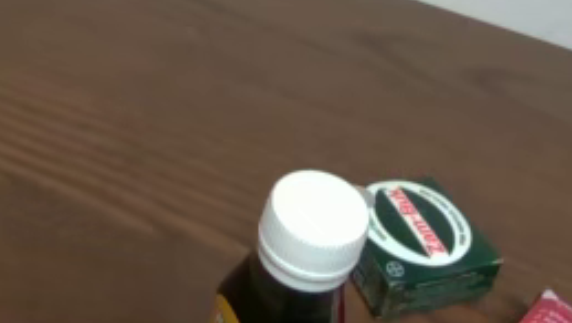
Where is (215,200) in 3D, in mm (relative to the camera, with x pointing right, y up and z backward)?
(-35, -18, -362)

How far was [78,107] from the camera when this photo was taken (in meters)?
0.39

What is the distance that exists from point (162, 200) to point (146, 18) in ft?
0.58

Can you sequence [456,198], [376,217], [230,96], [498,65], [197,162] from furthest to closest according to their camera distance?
[498,65]
[230,96]
[456,198]
[197,162]
[376,217]

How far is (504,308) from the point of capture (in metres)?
0.35

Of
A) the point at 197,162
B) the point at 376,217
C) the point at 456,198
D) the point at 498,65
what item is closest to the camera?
the point at 376,217

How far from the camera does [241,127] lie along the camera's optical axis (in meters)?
0.41

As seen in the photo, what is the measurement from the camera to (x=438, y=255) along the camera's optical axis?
0.33 m

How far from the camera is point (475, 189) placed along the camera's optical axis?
0.42 m

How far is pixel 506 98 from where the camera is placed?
1.670ft

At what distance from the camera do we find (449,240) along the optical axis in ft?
1.10

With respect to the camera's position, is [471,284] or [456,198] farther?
[456,198]

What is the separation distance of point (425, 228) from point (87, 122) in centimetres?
18.4

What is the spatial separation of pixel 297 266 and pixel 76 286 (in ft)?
0.47

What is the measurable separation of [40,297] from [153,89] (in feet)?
0.52

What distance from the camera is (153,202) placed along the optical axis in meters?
0.35

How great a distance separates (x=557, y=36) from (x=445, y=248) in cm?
33.3

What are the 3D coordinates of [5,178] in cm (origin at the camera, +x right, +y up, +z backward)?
(-13.2, -0.7, -34.2)

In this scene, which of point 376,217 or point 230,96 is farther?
point 230,96

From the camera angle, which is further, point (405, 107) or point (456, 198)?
point (405, 107)

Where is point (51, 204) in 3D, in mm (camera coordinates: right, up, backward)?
(-107, -19, -336)

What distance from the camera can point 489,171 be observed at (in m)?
0.43

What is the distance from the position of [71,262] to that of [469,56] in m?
0.35
